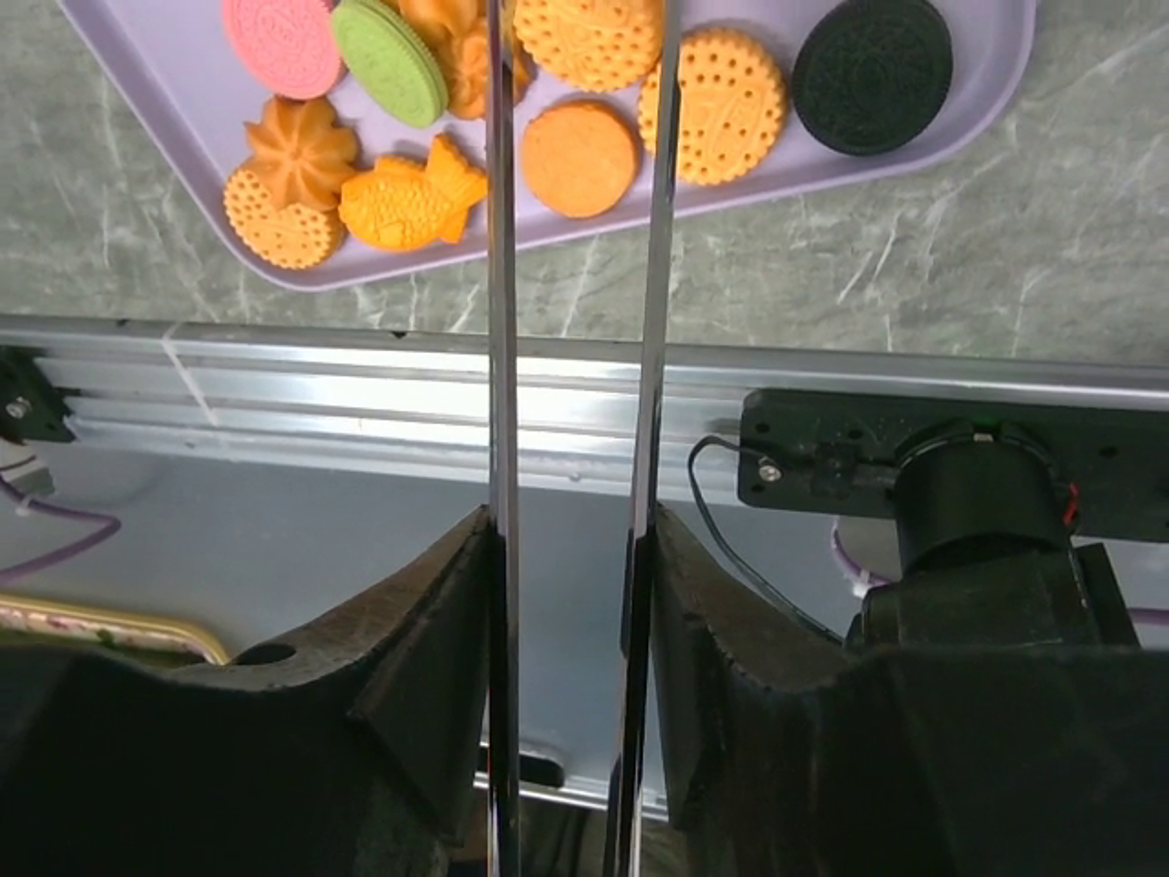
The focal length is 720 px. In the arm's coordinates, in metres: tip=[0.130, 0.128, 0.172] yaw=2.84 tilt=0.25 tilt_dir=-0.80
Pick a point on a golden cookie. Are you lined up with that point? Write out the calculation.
Golden cookie: at (585, 28)
Where the gripper would land: (680, 200)
Offset right in the picture ≈ -0.031 m
Offset up in the picture ≈ 0.056 m
Picture right, in the arm's axes = (cos(yaw), sin(yaw)) = (cos(2.84), sin(2.84)) = (-0.955, 0.297)
Picture up, in the arm's axes = (-sin(yaw), cos(yaw)) = (-0.297, -0.955)
Move = offset right × picture right + offset up × picture up = -0.031 × (-0.955, 0.297) + 0.056 × (-0.297, -0.955) = (0.013, -0.063) m
Target = tip + move = (0.130, 0.128) + (0.013, -0.063) = (0.143, 0.065) m
Distance to move = √(0.013² + (-0.063)²) = 0.064 m
Lined up (within 0.02 m)? 0.064 ≥ 0.02, so no
